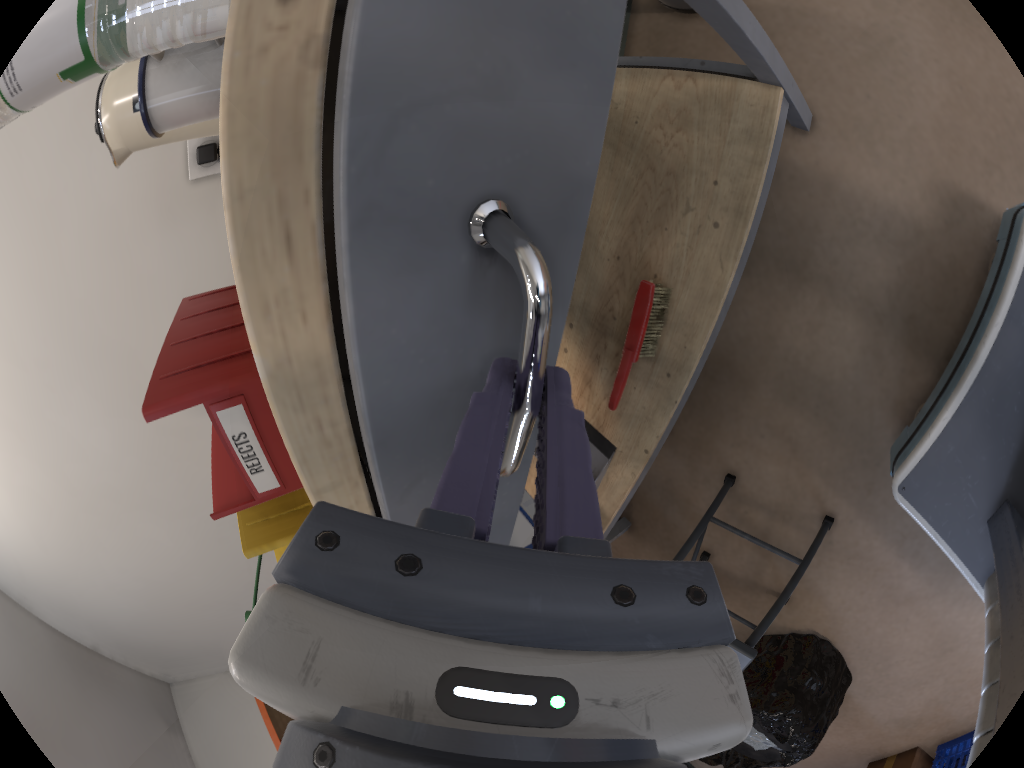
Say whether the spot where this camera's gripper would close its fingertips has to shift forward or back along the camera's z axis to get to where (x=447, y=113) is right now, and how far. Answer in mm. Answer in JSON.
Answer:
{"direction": "back", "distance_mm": 70}

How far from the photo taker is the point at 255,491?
271 millimetres

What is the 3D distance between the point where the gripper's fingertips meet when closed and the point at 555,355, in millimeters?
50

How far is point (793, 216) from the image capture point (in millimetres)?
540

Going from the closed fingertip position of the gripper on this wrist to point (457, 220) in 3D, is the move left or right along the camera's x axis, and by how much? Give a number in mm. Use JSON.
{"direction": "left", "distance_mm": 29}

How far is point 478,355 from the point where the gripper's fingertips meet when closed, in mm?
28

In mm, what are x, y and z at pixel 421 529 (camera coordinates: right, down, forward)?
(-16, 26, 60)

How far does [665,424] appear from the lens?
28.10 inches

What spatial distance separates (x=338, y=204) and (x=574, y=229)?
0.11 metres

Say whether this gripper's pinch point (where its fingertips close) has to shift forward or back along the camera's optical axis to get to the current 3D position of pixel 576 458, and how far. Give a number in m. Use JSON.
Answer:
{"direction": "back", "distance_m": 0.065}

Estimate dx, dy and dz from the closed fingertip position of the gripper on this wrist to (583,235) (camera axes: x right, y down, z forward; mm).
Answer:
(28, -72, 1)

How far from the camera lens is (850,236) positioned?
1.466 feet

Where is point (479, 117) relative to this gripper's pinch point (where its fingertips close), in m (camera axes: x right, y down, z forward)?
(-0.020, -0.094, -0.063)

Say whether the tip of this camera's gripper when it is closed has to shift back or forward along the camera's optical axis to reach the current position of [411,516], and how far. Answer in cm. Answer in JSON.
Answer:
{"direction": "forward", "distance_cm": 5.3}

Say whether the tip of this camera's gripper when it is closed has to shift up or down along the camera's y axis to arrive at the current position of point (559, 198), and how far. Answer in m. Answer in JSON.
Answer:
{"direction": "up", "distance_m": 0.081}

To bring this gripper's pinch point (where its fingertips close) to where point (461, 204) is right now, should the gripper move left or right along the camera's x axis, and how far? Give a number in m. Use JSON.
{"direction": "left", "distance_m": 0.027}

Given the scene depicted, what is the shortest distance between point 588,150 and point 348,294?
4.81 inches

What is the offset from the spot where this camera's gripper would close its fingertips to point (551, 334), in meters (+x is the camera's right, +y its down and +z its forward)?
(0.014, -0.025, 0.031)

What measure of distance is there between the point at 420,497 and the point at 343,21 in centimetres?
58.4

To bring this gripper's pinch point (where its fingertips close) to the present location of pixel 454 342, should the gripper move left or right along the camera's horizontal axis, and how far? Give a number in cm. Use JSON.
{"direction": "left", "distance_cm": 3.4}
